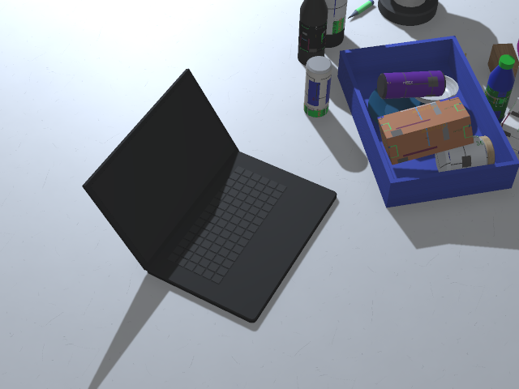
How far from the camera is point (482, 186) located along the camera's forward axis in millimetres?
1797

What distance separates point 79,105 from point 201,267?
0.513m

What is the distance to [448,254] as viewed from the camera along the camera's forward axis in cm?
171.8

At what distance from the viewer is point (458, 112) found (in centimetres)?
175.5

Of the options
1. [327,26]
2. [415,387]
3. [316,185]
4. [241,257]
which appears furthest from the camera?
[327,26]

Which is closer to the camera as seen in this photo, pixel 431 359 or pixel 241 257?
pixel 431 359

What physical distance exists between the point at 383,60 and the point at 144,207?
0.665 metres

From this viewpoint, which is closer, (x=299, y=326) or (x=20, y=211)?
(x=299, y=326)

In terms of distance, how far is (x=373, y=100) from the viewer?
194.9 cm

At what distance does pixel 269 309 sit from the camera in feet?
5.371

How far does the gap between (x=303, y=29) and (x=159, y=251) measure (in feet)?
1.990

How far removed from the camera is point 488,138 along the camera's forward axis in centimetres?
180.5

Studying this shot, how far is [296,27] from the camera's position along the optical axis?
212.8cm

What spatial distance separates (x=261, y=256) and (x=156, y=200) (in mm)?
222

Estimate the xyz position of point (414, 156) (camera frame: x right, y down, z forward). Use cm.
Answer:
(30.1, -7.5, 177.0)

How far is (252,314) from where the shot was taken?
5.307 feet

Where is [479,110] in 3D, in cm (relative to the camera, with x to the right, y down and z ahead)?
(45.8, -17.5, 190.1)
